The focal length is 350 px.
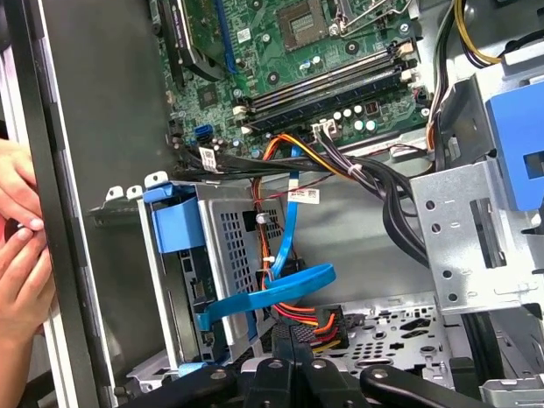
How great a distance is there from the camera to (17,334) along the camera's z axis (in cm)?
45.5

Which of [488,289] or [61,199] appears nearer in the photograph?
[488,289]

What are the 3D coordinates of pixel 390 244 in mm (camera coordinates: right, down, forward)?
(106, 36, 311)

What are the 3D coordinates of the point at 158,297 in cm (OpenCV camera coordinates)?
(-6.9, 5.7, 21.1)

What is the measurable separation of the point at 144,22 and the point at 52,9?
0.141 meters

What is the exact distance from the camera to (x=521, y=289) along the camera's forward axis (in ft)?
0.455

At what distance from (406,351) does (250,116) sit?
233 mm

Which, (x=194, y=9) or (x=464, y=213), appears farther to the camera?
(x=194, y=9)

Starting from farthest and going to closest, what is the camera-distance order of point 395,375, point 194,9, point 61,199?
1. point 194,9
2. point 61,199
3. point 395,375

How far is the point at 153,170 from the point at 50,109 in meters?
0.110

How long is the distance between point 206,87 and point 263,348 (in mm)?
256

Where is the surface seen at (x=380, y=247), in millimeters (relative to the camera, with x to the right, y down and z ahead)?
(98, 39, 314)

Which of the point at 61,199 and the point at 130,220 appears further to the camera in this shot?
the point at 130,220

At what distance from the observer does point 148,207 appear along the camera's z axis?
0.707 feet

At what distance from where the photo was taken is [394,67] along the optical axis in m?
0.277

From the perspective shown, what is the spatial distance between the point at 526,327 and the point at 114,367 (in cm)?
23.2

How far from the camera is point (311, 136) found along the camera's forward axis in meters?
0.303

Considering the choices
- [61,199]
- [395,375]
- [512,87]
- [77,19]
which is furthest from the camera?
[77,19]

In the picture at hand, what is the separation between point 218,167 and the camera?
27.7 cm

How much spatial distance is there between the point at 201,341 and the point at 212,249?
0.055 m

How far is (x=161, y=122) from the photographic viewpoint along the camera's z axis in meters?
0.352

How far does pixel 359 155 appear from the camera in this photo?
305mm

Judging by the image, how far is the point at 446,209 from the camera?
147mm
